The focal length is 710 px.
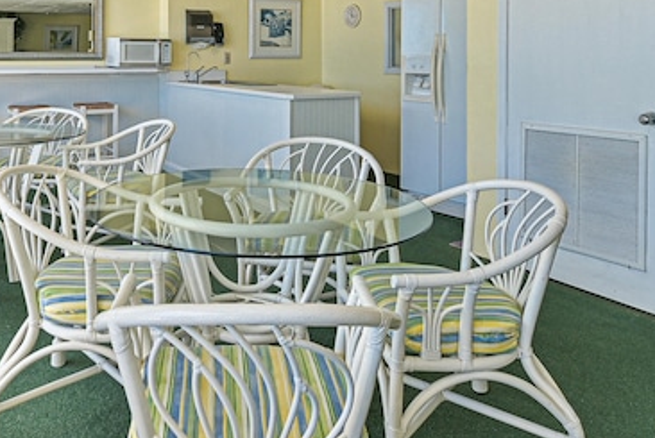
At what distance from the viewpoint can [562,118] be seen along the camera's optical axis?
398 centimetres

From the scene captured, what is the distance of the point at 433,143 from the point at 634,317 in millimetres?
2462

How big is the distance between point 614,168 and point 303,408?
2916 mm

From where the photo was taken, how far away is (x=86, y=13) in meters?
6.69

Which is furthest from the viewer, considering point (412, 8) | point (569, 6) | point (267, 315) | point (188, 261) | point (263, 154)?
point (412, 8)

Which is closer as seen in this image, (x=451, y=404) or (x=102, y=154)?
(x=451, y=404)

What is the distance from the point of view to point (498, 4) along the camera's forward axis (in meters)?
4.22

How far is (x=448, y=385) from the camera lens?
194cm

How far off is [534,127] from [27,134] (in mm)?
2902

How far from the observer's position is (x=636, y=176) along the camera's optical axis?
3684 millimetres

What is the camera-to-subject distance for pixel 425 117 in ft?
19.1

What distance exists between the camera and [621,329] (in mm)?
3478

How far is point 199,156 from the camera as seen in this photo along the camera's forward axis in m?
6.60

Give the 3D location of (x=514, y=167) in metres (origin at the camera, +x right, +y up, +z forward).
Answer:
(1.07, 0.31, 4.26)

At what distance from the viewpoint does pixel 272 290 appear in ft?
11.1

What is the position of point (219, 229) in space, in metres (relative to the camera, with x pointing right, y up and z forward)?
(-0.31, -0.03, 1.99)

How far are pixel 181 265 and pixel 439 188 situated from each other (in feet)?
12.8

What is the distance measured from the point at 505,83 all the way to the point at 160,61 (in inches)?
148

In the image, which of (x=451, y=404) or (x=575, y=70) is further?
(x=575, y=70)

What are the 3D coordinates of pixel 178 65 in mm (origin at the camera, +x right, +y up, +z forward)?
(-1558, 1608, 7175)

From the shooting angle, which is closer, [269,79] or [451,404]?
[451,404]

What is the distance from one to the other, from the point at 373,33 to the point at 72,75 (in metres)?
3.09

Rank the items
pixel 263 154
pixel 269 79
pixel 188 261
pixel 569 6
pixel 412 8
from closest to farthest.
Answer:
pixel 188 261 < pixel 263 154 < pixel 569 6 < pixel 412 8 < pixel 269 79
